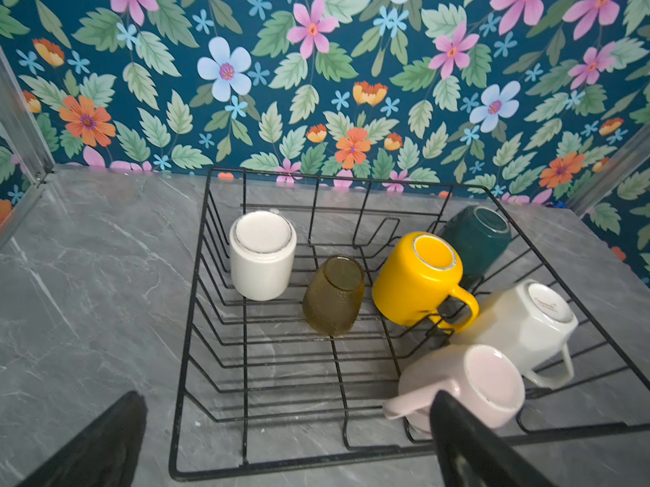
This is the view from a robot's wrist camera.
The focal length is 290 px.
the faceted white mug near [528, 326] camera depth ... 319 mm
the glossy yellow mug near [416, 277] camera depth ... 346 mm
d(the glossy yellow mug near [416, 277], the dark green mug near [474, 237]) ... 111 mm
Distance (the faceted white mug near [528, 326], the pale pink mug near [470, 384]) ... 108 mm
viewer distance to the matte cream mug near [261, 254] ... 326 mm
